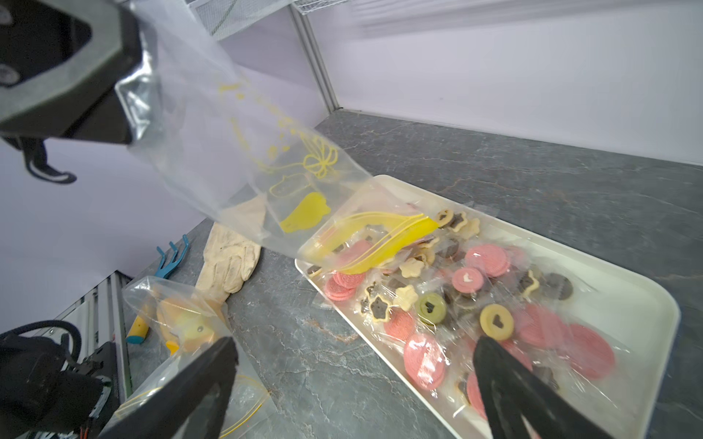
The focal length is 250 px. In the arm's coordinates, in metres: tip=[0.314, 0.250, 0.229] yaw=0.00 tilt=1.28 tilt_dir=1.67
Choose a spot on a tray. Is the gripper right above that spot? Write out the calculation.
Tray: pixel (635, 314)
Where the gripper would land: (425, 434)
Offset right in the image ≈ 0.219 m
Offset up in the image ≈ 0.077 m
Image right, in the arm's axes = (cos(yaw), sin(yaw)) = (cos(0.00), sin(0.00)) = (1.000, 0.000)
Image up, in the arm's axes = (-sin(yaw), cos(yaw)) = (0.000, 1.000)
Move = offset right × image right + offset up × image up = 0.219 × (1.000, 0.000) + 0.077 × (0.000, 1.000) = (0.219, 0.077) m
Goal = tip + move = (0.314, 0.250) + (0.219, 0.077) = (0.533, 0.327) m
Length of the move = √(0.219² + 0.077²) = 0.232 m
Lined up (within 0.02 m)? 0.232 ≥ 0.02, so no
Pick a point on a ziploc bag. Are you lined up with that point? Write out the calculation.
Ziploc bag: pixel (169, 304)
Where the gripper would land: (425, 434)
Offset right in the image ≈ -0.300 m
Offset up in the image ≈ 0.121 m
Image right, in the arm's axes = (cos(yaw), sin(yaw)) = (cos(0.00), sin(0.00)) = (1.000, 0.000)
Image up, in the arm's axes = (-sin(yaw), cos(yaw)) = (0.000, 1.000)
Move = offset right × image right + offset up × image up = -0.300 × (1.000, 0.000) + 0.121 × (0.000, 1.000) = (-0.300, 0.121) m
Goal = tip + move = (0.314, 0.250) + (-0.300, 0.121) = (0.014, 0.371) m
Length of the move = √((-0.300)² + 0.121²) = 0.323 m
Lined up (within 0.02 m)? 0.323 ≥ 0.02, so no
